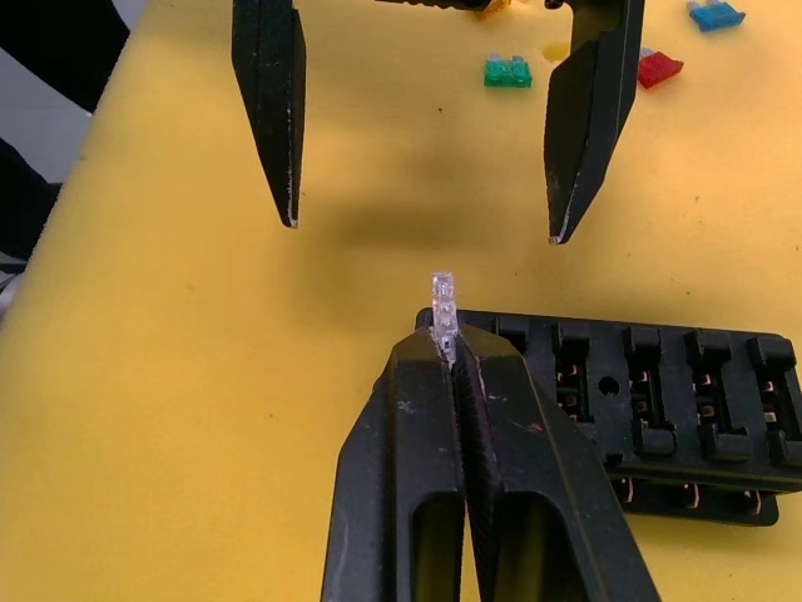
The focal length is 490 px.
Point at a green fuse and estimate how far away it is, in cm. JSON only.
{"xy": [503, 74], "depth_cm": 20.2}
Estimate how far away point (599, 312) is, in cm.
14.7
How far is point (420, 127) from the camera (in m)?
0.190
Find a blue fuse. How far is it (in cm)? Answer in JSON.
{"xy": [722, 19], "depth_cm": 22.7}
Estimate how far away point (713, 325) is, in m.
0.144
